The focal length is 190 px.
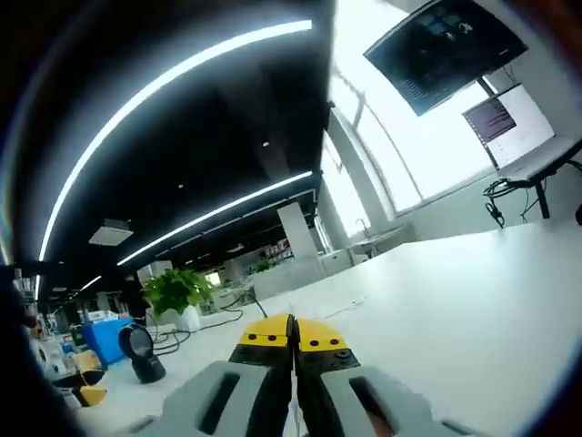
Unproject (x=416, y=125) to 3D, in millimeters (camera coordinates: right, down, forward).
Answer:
(818, -720, 1078)

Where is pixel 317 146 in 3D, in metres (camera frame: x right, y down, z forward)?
(0.282, -1.447, 3.328)

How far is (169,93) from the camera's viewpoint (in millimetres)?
1278

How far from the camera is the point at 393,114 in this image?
1254 millimetres

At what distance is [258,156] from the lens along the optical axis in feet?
9.806

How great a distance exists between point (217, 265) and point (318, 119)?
180.10 inches

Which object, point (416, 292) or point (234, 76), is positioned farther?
point (234, 76)

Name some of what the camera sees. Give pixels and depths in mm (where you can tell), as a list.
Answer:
- potted plant (173, 291): 672 mm
- black scanner (137, 351)
- dark monitor (446, 46)
- blue box (102, 340)

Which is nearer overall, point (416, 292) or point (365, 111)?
point (416, 292)

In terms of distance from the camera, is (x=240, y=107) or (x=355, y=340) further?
(x=240, y=107)

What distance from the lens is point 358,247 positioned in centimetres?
208.0

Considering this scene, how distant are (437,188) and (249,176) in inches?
120.40

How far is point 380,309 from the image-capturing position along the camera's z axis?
1.114 ft

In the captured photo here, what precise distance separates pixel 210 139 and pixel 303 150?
1679 mm

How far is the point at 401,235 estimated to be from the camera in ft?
5.344

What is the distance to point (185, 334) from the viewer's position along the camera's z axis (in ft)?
1.986

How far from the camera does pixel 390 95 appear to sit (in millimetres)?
1146

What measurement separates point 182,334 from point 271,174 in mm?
3365
